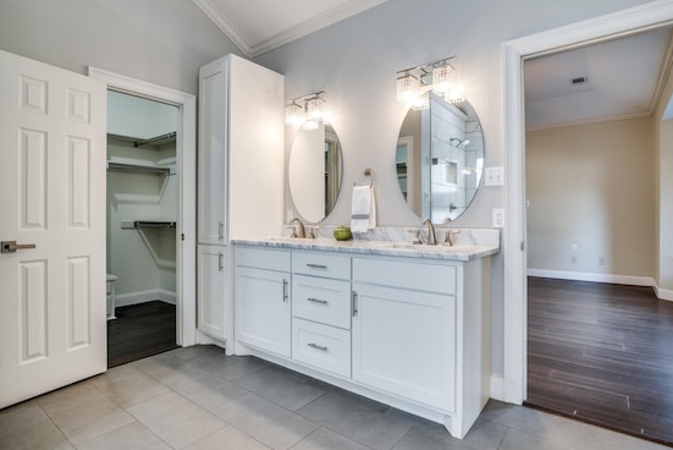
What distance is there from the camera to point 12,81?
6.89ft

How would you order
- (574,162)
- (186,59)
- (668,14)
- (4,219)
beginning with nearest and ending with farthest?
1. (668,14)
2. (4,219)
3. (186,59)
4. (574,162)

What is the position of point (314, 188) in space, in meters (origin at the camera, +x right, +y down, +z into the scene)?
(-0.19, -0.31, 3.10)

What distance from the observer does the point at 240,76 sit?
9.52 ft

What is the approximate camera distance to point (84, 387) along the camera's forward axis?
237cm

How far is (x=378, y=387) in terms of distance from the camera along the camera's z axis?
2.05 m

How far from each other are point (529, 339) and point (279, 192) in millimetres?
2612

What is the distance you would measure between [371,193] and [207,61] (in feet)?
6.44

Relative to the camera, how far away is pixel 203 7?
10.4 feet

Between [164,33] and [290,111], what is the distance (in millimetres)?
1182

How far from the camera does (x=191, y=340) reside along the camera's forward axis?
10.3ft

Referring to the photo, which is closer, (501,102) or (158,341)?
(501,102)

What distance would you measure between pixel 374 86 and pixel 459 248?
144 centimetres

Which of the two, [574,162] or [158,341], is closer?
[158,341]

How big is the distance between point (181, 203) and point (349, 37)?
198 centimetres

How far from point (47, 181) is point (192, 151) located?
109 cm

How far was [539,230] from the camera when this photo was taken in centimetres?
621

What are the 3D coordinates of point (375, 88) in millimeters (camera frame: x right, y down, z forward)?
(297, -1041, 2736)

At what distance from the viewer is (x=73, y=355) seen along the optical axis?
94.8 inches

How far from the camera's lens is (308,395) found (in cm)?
227

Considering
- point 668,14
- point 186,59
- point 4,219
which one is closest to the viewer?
point 668,14

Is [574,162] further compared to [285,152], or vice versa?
[574,162]

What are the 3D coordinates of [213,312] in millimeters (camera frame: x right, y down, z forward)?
(-1037, 731, 3046)
